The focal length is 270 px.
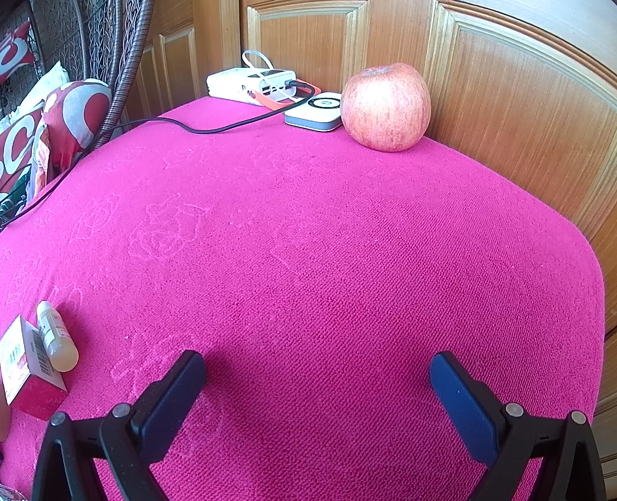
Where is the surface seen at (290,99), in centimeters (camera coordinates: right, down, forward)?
(-2.3, -19.0, 29.8)

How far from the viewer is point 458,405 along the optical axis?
7.2 cm

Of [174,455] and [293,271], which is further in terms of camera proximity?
[293,271]

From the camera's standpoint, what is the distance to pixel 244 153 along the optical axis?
0.230m

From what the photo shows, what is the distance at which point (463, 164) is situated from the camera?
0.219m

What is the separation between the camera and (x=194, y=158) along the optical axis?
233 mm

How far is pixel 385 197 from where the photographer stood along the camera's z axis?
182 mm

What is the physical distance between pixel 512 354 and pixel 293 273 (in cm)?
12.7

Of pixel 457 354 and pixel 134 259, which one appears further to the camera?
pixel 134 259

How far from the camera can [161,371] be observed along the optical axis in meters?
0.104

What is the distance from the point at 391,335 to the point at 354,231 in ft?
0.223

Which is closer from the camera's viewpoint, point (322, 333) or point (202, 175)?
point (322, 333)

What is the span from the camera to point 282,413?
9.4 centimetres

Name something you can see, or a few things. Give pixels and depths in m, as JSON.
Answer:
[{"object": "white power bank", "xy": [251, 84], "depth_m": 0.305}, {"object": "apple", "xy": [386, 106], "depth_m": 0.186}]

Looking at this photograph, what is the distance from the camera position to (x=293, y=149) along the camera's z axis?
231 millimetres

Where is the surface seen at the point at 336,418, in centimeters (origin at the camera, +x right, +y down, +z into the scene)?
(1.1, 6.8, 9.2)

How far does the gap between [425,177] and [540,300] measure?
0.430 ft

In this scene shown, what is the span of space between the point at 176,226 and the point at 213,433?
13.4 cm
